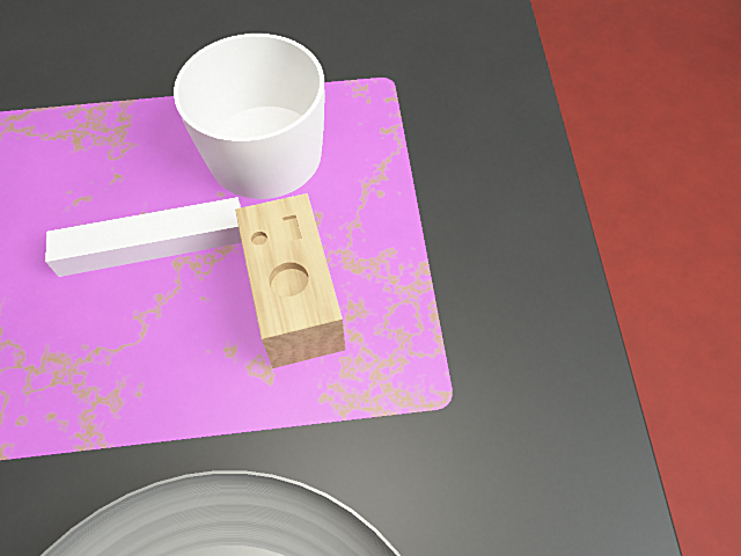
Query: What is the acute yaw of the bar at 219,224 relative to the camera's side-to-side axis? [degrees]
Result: 12
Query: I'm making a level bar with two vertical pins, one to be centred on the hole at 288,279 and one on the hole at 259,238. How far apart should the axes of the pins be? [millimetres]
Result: 36
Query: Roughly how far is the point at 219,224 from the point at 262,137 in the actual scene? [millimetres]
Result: 68
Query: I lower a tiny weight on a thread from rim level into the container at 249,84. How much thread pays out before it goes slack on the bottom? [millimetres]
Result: 62
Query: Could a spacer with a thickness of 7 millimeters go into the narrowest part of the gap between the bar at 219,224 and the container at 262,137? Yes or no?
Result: yes
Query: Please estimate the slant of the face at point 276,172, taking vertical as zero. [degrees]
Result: 7
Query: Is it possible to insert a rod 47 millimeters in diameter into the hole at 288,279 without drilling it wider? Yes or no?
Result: no
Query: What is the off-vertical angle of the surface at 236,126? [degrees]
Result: 90
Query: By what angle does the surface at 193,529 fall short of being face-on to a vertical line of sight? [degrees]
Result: 17
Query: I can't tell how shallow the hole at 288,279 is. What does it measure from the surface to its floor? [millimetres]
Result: 8
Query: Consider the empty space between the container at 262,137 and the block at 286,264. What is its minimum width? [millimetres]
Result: 31
